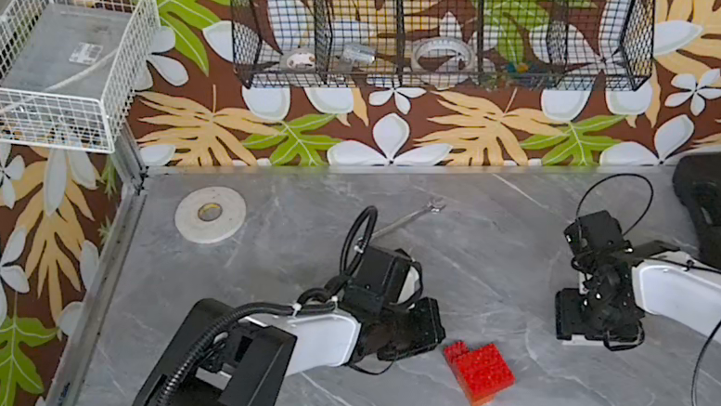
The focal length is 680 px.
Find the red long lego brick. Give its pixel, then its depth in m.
(481, 372), 0.943 m
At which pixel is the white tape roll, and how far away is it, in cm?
(208, 214), 115.7 cm
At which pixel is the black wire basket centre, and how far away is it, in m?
(403, 12), 0.986 m
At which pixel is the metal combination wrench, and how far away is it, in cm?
(431, 207), 118.6 cm
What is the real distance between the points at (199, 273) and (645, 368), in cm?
70.3
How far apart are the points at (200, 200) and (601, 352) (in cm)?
71.4
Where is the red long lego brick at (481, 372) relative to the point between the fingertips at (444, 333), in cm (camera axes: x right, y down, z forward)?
4.9, 4.6, -6.0
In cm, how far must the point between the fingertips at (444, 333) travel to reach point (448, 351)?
3.2
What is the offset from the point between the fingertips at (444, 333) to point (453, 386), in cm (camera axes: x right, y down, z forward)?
1.1, 7.0, -4.5
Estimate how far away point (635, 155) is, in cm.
124.5
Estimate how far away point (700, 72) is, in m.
1.109
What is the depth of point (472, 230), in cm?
114.9
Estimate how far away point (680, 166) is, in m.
1.178
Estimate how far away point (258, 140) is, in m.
1.220
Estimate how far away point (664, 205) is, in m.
1.207
